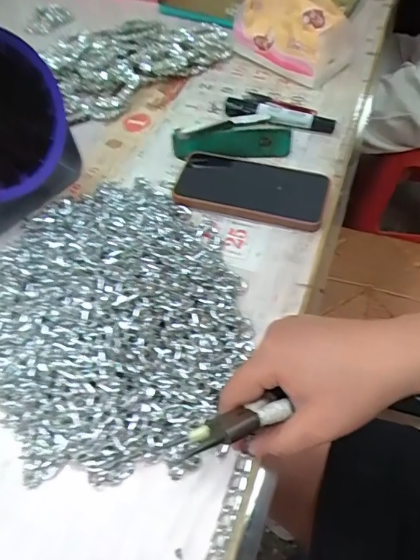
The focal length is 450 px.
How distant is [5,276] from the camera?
1.329 ft

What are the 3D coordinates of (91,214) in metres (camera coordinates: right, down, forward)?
(-0.116, -0.064, 0.438)

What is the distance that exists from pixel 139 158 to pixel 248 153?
0.419 ft

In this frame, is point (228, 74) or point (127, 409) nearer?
point (127, 409)

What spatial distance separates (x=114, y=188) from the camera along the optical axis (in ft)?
1.56

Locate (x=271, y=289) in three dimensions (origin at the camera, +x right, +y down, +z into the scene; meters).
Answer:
(0.056, 0.009, 0.408)

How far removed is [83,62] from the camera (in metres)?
0.60

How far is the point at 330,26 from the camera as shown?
56.1cm

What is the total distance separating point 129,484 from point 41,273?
0.18 meters

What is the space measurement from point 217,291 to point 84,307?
0.11m

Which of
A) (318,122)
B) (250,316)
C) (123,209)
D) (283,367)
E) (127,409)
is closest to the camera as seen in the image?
(283,367)

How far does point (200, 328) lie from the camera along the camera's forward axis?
0.36 metres

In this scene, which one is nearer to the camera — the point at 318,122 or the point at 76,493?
the point at 76,493

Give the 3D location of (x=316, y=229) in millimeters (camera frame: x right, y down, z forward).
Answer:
(105, -50, 441)

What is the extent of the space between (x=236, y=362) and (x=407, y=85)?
2.890ft

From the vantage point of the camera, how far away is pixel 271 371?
28.7 centimetres

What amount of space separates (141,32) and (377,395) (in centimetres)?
60.9

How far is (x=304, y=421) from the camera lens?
27.9 centimetres

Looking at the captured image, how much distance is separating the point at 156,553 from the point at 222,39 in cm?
67.7

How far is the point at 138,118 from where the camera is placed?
0.57 metres

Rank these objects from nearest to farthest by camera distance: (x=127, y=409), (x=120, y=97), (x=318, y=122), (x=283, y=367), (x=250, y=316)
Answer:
(x=283, y=367)
(x=127, y=409)
(x=250, y=316)
(x=318, y=122)
(x=120, y=97)

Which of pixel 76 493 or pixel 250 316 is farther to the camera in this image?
pixel 250 316

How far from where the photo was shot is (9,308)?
0.38 meters
